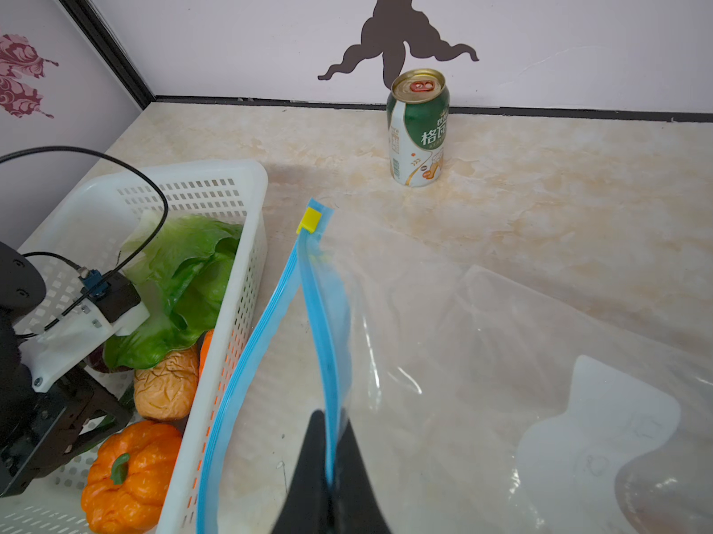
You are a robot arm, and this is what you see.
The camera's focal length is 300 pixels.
Quick sanity check: the spot at pixel (58,482) more than 0.13 meters out from the camera? Yes.
Work out how far the spot at pixel (33,65) is from the spot at pixel (48,97). [meters] 0.049 meters.
distance from the spot at pixel (58,482) to the spot at pixel (485,43) in meters? 0.692 meters.
Find the depth of the spot at pixel (351,57). [meters] 0.472 meters.
If you measured from the camera, would the spot at pixel (505,30) or the spot at pixel (48,97) be closer? The spot at pixel (505,30).
